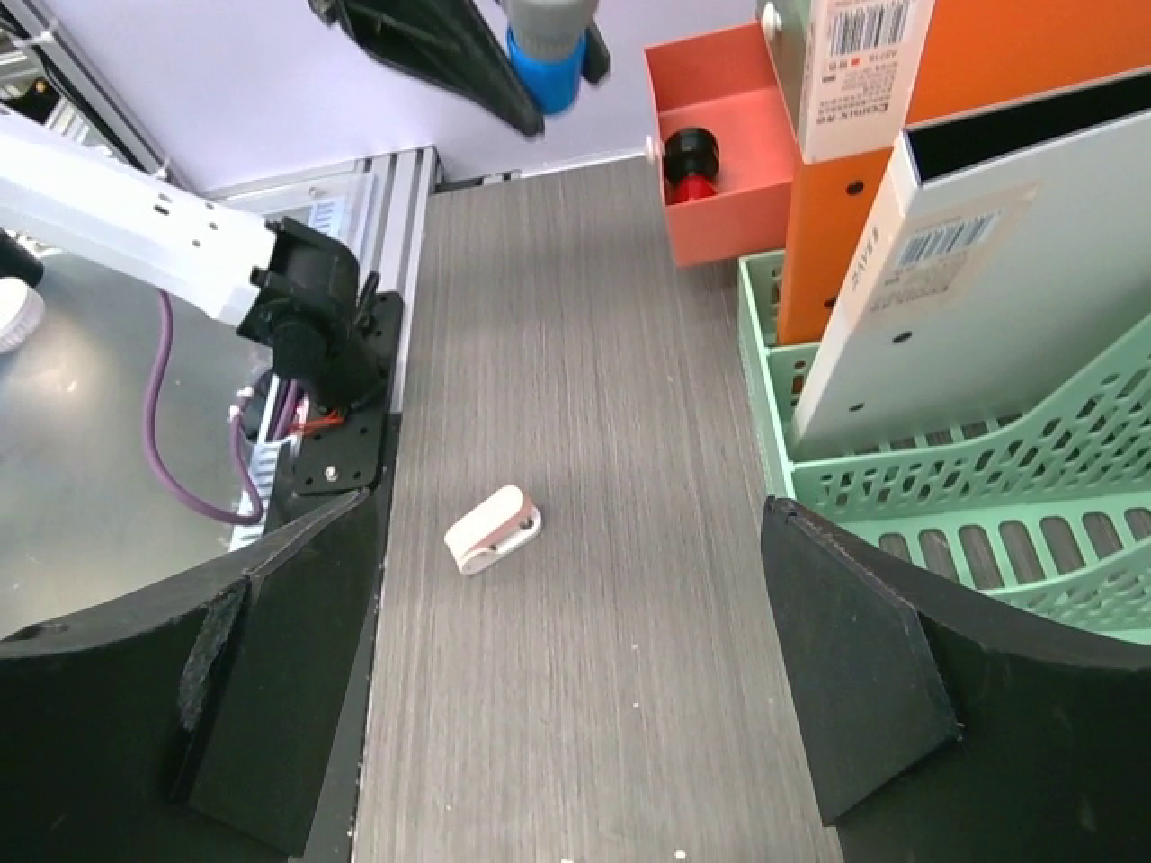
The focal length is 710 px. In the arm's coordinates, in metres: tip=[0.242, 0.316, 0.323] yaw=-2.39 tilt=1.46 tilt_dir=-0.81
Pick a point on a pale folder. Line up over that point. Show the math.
Pale folder: pixel (1000, 268)
Going straight down, the gripper lands at: (659, 754)
Gap right in the image ≈ 0.143 m
Gap up in the image ≈ 0.116 m
Image right, in the arm's axes = (cos(yaw), sin(yaw)) = (cos(-2.39), sin(-2.39)) = (-0.731, -0.683)
Image up, in the arm's axes = (-sin(yaw), cos(yaw)) = (0.683, -0.731)
Move = gap right × image right + gap up × image up = 0.143 × (-0.731, -0.683) + 0.116 × (0.683, -0.731) = (-0.025, -0.182) m
Target = tip + move = (0.242, 0.316) + (-0.025, -0.182) = (0.217, 0.134) m
Distance to move = √((-0.025)² + (-0.182)²) = 0.184 m
Already lined up (within 0.02 m)? 0.184 ≥ 0.02, so no
